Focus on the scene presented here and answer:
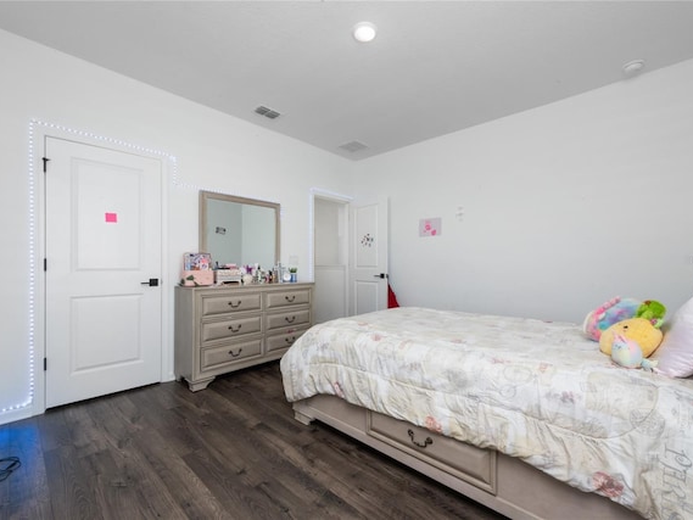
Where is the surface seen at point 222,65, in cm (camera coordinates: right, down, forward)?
(-101, -158, 248)

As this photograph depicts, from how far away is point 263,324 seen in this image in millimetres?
3181

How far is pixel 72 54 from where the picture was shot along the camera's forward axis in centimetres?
235

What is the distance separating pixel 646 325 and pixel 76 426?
3341 mm

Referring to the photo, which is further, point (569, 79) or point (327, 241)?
point (327, 241)

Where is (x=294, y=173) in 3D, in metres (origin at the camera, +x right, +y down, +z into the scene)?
(-0.69, -1.12, 3.99)

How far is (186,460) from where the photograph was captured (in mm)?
1735

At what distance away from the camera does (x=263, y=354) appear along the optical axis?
3.18 meters

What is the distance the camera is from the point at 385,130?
3.69 m

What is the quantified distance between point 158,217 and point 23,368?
147 cm

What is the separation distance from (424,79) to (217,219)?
2.38 m

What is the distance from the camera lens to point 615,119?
108 inches

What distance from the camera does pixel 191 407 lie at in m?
2.36

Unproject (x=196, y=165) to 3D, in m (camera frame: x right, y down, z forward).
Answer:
(-1.51, -0.96, 3.07)

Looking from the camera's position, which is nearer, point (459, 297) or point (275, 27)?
point (275, 27)

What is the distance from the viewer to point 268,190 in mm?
3702

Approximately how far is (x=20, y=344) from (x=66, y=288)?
1.51 ft

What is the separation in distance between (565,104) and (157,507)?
423cm

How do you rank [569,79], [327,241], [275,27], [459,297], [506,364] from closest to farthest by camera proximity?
[506,364], [275,27], [569,79], [459,297], [327,241]

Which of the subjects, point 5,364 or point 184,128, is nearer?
point 5,364

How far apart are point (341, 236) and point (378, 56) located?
2.98 metres

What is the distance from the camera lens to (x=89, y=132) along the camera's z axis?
2444 millimetres

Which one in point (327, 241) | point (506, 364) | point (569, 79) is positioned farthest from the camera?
point (327, 241)
